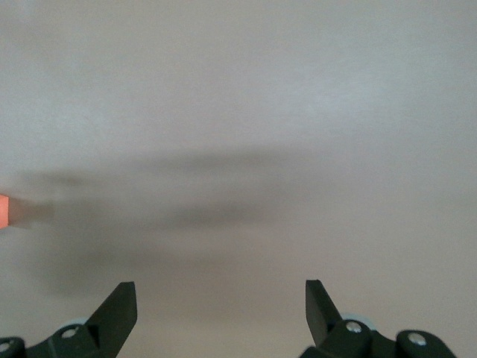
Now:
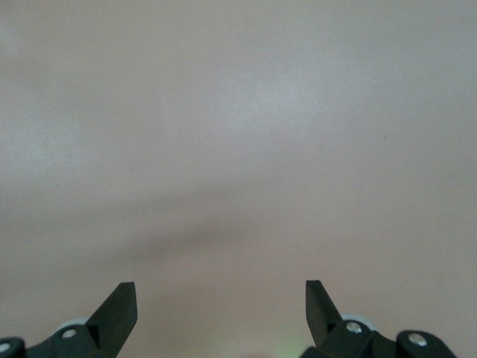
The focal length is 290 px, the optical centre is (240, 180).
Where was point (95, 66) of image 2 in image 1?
[112, 41]
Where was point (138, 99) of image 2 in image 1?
[157, 88]
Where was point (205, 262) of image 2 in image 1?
[214, 296]
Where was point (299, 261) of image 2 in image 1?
hidden
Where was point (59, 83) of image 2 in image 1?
[69, 58]
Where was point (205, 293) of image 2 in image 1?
[209, 330]
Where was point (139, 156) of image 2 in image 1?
[151, 159]
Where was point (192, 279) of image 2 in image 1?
[196, 311]
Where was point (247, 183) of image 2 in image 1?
[279, 212]
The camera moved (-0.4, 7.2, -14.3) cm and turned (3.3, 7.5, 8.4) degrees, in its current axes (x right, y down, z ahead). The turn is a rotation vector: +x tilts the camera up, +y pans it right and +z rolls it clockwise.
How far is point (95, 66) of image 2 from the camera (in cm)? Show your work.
Same point in image 1: (112, 41)
Lens distortion: small
With the camera's turn undone = (112, 41) rotated by (-3.3, -7.5, -8.4) degrees = (48, 75)
Shift in x = 48 - 95 = -47 px
Pixels from centre = 48 - 240 = -192 px
Depth = (focal length × move right - pixels from centre × move ahead) / shift = (290 × (-0.4) - (-192) × (-14.3)) / (-47) = (-116 - 2745.6) / (-47) = -2861.6 / (-47) = 60.9 cm
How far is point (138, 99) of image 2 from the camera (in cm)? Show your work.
Same point in image 1: (157, 88)
Lens distortion: small
With the camera's turn undone = (157, 88) rotated by (-3.3, -7.5, -8.4) degrees = (104, 118)
Shift in x = 104 - 138 = -34 px
Pixels from centre = 104 - 240 = -136 px
Depth = (focal length × move right - pixels from centre × move ahead) / shift = (290 × (-0.4) - (-136) × (-14.3)) / (-34) = (-116 - 1944.8) / (-34) = -2060.8 / (-34) = 60.6 cm
